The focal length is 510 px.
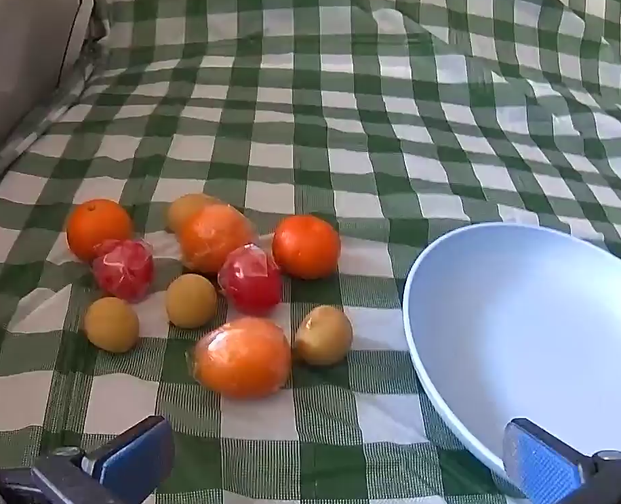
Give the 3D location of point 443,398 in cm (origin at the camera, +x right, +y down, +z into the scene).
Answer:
(5.6, 6.1, 20.0)

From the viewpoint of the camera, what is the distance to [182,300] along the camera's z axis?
0.237m

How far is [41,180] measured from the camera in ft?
1.052

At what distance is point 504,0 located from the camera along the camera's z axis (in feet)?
1.698

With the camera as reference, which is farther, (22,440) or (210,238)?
(210,238)

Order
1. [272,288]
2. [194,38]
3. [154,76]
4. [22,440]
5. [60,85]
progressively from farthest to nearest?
[194,38]
[154,76]
[60,85]
[272,288]
[22,440]

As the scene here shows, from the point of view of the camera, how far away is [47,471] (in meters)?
0.079

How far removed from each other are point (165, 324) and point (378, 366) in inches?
4.25

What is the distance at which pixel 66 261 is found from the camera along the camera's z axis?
0.871 ft

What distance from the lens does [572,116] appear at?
483 millimetres

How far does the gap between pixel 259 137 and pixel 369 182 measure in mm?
97

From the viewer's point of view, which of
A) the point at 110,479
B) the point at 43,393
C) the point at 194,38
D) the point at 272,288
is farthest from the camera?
the point at 194,38

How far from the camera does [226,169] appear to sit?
356 millimetres

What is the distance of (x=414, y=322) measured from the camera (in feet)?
0.750

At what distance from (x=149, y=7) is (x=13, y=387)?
1.491 feet

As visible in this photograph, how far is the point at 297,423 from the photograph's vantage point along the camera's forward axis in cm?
20.9

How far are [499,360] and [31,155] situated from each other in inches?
13.66

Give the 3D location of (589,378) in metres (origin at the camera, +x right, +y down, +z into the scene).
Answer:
(0.145, 0.063, 0.227)

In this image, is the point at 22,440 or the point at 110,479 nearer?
the point at 110,479

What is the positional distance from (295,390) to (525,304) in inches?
5.26

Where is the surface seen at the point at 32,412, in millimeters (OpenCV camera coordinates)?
(-123, 67, 190)

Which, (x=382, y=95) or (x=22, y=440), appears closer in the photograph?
(x=22, y=440)

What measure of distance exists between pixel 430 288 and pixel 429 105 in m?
0.297
